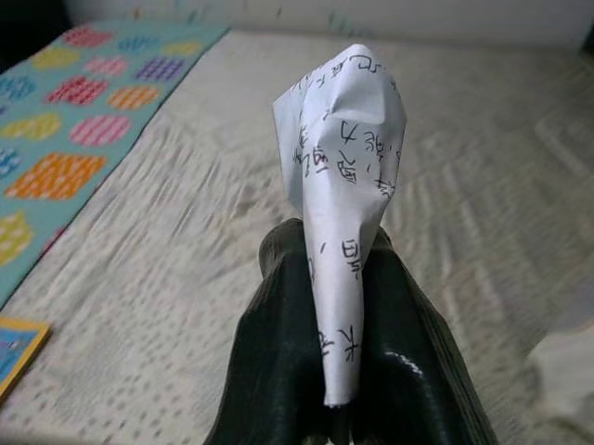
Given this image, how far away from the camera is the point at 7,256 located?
0.570 m

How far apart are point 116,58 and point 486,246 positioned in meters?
1.111

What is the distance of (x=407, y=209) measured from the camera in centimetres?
67.1

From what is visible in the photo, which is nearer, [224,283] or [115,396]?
[115,396]

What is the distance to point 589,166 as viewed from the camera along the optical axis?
802 millimetres

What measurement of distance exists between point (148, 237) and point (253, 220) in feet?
0.568

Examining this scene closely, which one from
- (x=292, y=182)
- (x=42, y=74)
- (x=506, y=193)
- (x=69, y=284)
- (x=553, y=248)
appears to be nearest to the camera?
(x=292, y=182)

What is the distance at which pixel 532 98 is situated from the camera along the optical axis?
101.4 centimetres

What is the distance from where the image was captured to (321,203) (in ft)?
0.208

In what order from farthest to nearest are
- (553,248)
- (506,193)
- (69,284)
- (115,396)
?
1. (506,193)
2. (553,248)
3. (69,284)
4. (115,396)

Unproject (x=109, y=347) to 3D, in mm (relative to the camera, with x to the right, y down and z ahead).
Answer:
(-237, 158, 469)

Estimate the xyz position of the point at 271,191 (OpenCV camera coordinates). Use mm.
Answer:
(-49, -55, 696)

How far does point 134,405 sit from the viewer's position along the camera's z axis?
16.51 inches

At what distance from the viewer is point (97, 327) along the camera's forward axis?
0.488 m

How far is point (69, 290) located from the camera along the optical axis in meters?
0.530

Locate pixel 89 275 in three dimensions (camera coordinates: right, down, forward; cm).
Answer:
(-30.6, 8.0, 54.9)

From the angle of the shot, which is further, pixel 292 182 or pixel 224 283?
pixel 224 283

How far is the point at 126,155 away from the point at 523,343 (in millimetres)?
768

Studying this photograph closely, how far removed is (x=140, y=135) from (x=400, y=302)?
87.0 centimetres

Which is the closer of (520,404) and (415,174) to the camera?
(520,404)

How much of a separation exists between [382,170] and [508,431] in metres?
0.467

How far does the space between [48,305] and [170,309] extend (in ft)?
0.552

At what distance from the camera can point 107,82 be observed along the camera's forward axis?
0.997 meters
